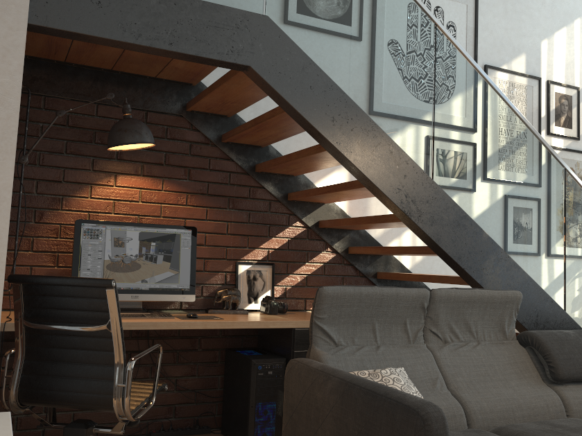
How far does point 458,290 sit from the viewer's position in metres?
3.20

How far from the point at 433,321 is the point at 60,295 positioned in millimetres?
1791

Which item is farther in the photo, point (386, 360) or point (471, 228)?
point (471, 228)

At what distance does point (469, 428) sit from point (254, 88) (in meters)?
2.05

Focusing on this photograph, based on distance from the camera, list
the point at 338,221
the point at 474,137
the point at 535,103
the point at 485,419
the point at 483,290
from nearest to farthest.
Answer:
the point at 485,419
the point at 483,290
the point at 474,137
the point at 338,221
the point at 535,103

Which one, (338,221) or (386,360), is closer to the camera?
(386,360)

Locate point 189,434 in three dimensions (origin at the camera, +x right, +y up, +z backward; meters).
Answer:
(-0.63, -1.33, -3.84)

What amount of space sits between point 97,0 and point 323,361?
73.1 inches

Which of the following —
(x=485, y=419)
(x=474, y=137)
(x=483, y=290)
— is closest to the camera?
(x=485, y=419)

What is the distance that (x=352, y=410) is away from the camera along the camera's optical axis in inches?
90.1

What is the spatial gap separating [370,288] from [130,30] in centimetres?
161

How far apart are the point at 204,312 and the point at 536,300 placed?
204cm

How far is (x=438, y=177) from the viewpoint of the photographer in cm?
341

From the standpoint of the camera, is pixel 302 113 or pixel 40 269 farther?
pixel 40 269

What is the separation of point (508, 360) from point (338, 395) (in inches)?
50.2

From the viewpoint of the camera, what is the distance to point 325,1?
3.15m

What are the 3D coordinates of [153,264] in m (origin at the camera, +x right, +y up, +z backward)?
(-0.82, -0.28, -3.71)

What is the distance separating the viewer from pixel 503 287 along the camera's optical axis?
3525 millimetres

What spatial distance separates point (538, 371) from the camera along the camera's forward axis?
3273 millimetres

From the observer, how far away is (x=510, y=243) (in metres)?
3.62

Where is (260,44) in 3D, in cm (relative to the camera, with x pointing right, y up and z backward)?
(-15, 84, -293)

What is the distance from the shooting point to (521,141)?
3.70m

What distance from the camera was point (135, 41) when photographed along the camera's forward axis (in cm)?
268
